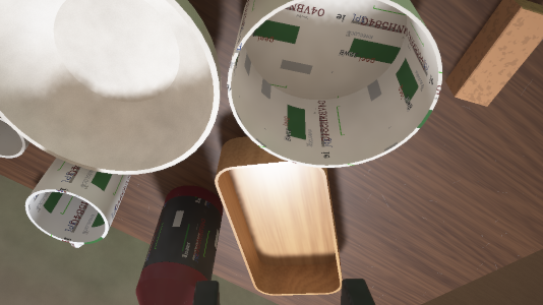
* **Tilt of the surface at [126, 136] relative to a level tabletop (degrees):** 48 deg
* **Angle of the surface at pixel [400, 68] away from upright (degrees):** 0 deg
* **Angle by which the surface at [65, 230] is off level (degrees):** 90 deg
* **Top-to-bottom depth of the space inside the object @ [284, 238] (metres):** 0.038m
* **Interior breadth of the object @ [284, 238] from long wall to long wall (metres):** 0.097m
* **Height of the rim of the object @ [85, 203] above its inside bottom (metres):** 0.079m
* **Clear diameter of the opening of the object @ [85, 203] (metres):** 0.071m
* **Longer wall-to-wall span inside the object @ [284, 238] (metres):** 0.209m
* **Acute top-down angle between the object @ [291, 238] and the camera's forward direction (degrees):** 13 deg
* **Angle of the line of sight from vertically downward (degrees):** 42 deg
